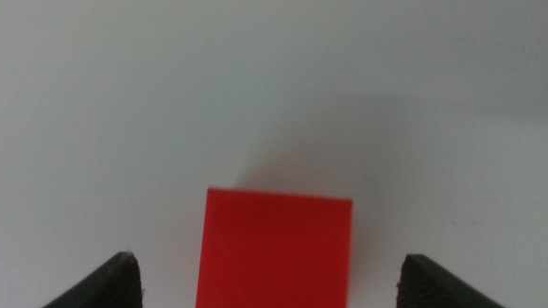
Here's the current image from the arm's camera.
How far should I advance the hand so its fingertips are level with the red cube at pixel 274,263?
0.022 m
